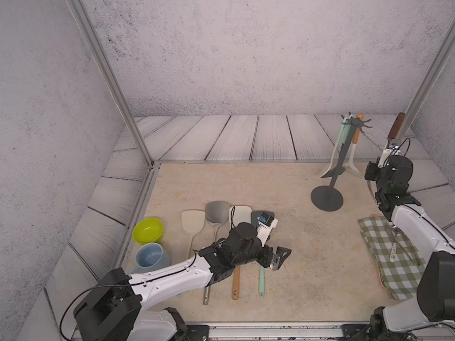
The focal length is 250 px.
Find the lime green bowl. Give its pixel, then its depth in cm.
(148, 230), 97.8 cm
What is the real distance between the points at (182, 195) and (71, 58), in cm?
61.2
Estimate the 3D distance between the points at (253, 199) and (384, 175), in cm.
55.2
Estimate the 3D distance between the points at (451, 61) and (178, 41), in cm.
93.8
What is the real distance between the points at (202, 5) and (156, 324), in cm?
89.9
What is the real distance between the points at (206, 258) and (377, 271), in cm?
62.1
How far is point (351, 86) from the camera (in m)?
0.986
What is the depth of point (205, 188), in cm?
113.5
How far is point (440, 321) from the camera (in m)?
0.451
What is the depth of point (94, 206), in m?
0.842
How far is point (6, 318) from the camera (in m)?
0.550
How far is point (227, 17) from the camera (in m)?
0.803
